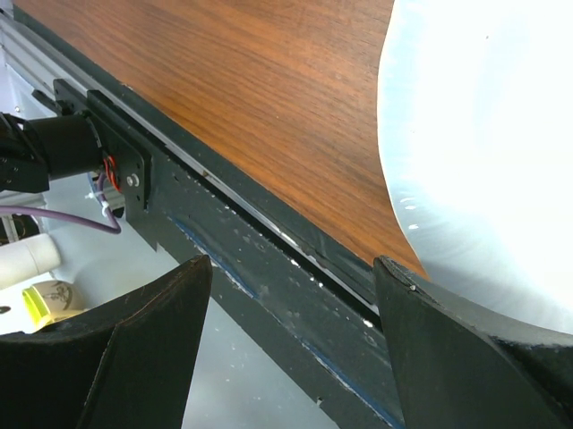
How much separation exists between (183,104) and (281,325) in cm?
19.5

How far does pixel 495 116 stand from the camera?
0.125m

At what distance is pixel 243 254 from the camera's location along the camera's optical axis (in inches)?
11.59

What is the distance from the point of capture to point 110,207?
17.64 inches

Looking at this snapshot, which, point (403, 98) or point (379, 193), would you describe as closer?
point (403, 98)

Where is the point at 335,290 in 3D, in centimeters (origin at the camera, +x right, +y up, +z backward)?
(2.9, -4.8, -24.3)

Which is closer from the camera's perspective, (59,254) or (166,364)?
(166,364)

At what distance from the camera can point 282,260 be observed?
0.868 ft

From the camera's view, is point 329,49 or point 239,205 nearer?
point 329,49

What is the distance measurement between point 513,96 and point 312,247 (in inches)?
6.35

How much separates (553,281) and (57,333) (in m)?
0.157

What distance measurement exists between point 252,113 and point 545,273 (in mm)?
186

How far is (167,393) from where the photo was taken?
0.101 meters

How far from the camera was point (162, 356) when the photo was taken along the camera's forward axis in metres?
0.097

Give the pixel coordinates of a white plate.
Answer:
(483, 134)

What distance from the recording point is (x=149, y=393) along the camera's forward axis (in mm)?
88

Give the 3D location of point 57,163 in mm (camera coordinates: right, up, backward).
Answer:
(-233, 56, -344)

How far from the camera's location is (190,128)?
28.7cm
